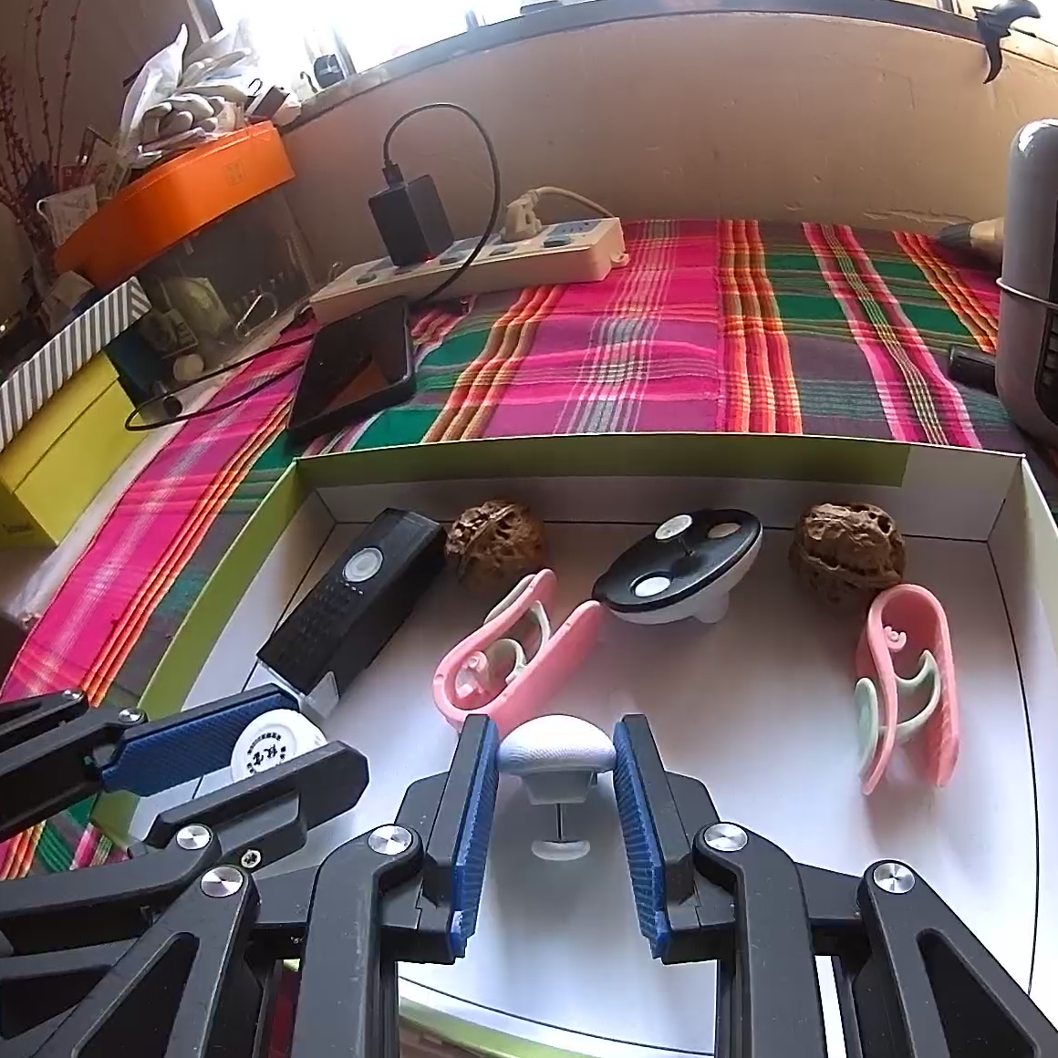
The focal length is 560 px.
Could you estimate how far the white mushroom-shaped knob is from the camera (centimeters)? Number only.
11.2
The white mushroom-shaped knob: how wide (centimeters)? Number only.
2.0
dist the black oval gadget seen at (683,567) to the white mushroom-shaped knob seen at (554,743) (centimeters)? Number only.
5.3
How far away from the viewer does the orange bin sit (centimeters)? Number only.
31.0
